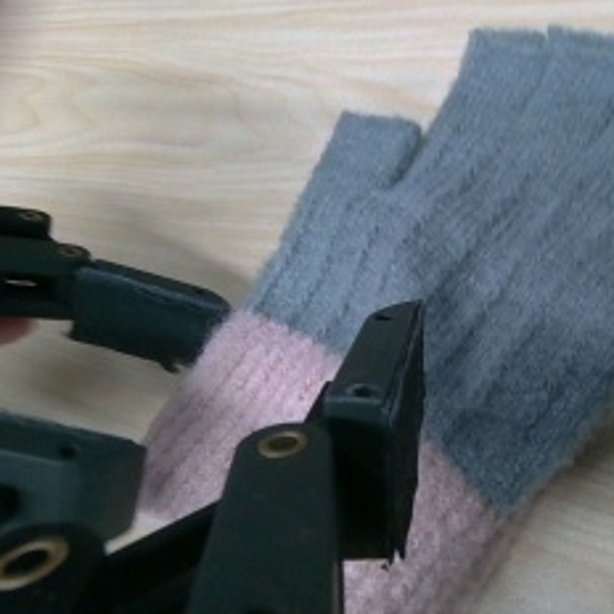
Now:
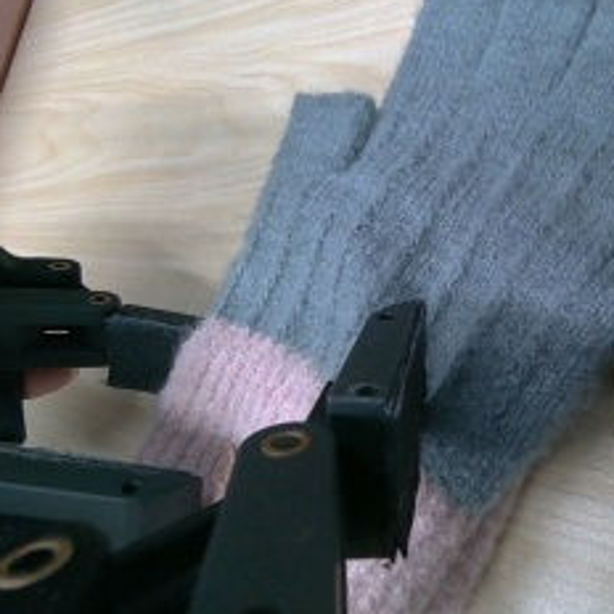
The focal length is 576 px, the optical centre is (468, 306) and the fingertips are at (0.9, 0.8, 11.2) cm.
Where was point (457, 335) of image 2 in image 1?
[489, 351]
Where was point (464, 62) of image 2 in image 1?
[509, 106]
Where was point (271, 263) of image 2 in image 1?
[312, 268]
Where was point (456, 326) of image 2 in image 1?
[488, 343]
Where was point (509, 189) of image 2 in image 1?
[547, 226]
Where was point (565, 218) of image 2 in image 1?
[596, 256]
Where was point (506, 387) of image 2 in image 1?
[536, 402]
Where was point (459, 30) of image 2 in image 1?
[505, 77]
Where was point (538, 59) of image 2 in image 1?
[580, 114]
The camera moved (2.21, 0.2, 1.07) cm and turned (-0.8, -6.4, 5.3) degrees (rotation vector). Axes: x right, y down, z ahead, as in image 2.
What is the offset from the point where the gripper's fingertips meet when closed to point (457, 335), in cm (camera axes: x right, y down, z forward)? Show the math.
Match in image 1: (489, 351)
Lens distortion: small
Without the rotation = (489, 351) rotated by (0.8, 6.4, -5.3) degrees = (558, 338)
Disparity in x = 558 - 457 = 101 px
Pixels from centre = 558 - 468 = 90 px
Depth = (focal length * move right - pixels from centre * move ahead) / disparity = (576 * 2.21 - 90 * 1.07) / 101 = (1272.96 - 96.3) / 101 = 1176.66 / 101 = 11.7 cm
Right of the camera = (x - centre x) * depth / focal length = (457 - 468) * 11.7 / 576 = -0.2 cm
Down from the camera = (y - centre y) * depth / focal length = (335 - 306) * 11.7 / 576 = 0.6 cm
Offset = (right, down, depth) - fingertips = (-0.2, 0.6, 11.7) - (0.9, 0.8, 11.2) = (-1.1, -0.2, 0.5) cm
Between the fingers? yes
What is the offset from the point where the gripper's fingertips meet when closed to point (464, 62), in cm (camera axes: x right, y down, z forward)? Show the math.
Match in image 1: (509, 106)
Lens distortion: small
Without the rotation = (509, 106) rotated by (0.8, 6.4, -5.3) degrees = (555, 88)
Disparity in x = 555 - 464 = 91 px
Pixels from centre = 555 - 468 = 87 px
Depth = (focal length * move right - pixels from centre * move ahead) / disparity = (576 * 2.21 - 87 * 1.07) / 91 = (1272.96 - 93.09) / 91 = 1179.87 / 91 = 13.0 cm
Right of the camera = (x - centre x) * depth / focal length = (464 - 468) * 13.0 / 576 = -0.1 cm
Down from the camera = (y - centre y) * depth / focal length = (62 - 306) * 13.0 / 576 = -5.5 cm
Offset = (right, down, depth) - fingertips = (-0.1, -5.5, 13.0) - (0.9, 0.8, 11.2) = (-1.0, -6.3, 1.8) cm
Between the fingers? no
